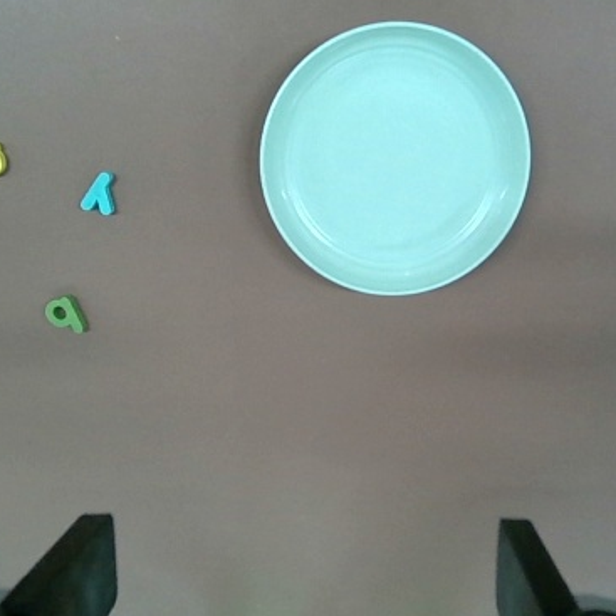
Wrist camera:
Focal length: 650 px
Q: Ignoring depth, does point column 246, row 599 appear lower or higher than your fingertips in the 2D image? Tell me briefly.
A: In the 2D image, point column 246, row 599 appears lower than the fingertips.
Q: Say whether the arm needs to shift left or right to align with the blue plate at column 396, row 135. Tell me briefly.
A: The answer is right.
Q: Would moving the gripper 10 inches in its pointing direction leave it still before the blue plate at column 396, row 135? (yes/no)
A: yes
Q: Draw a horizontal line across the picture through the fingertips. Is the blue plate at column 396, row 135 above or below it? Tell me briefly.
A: The blue plate at column 396, row 135 appears above the fingertips in the picture.
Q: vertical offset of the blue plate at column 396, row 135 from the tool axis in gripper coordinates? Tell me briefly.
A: Move 5.6 inches up.
